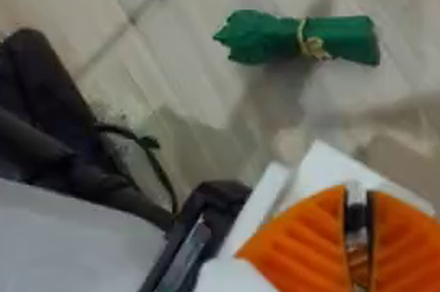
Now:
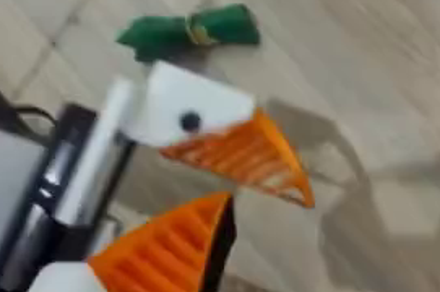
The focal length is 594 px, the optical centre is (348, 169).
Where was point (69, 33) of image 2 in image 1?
[151, 10]
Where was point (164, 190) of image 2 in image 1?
hidden
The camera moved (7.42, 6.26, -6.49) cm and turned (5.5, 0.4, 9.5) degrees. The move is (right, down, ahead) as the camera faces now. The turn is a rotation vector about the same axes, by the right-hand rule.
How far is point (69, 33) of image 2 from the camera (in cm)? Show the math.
Match in image 1: (151, 10)
Lens distortion: small
With the camera's turn undone = (151, 10) rotated by (-5.5, -0.4, -9.5) degrees = (131, 103)
Disparity in y = 103 - 33 = 70 px
Pixels from centre = 103 - 169 = -66 px
Depth = (focal length × move down - pixels from centre × move ahead) / disparity = (594 × 6.26 - (-66) × (-6.49)) / 70 = (3718.44 - 428.34) / 70 = 3290.1 / 70 = 47.0 cm
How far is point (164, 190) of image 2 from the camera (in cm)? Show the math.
Match in image 1: hidden, so can't triangulate
Depth by eye ≈ 46.5 cm
